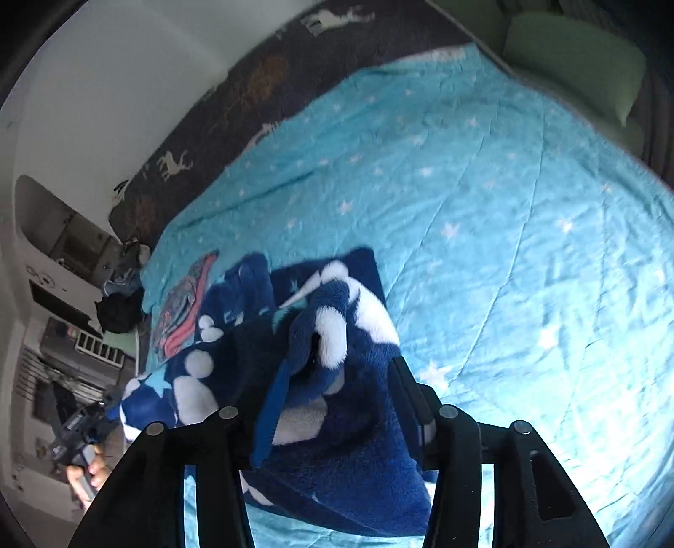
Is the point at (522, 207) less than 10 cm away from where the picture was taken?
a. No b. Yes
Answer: a.
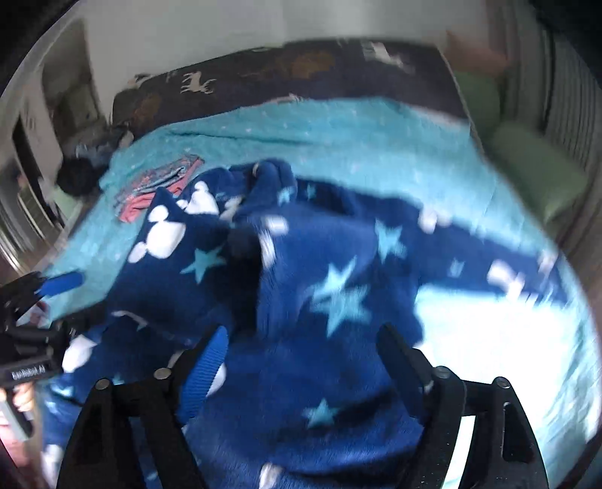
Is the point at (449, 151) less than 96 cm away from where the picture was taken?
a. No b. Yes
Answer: b.
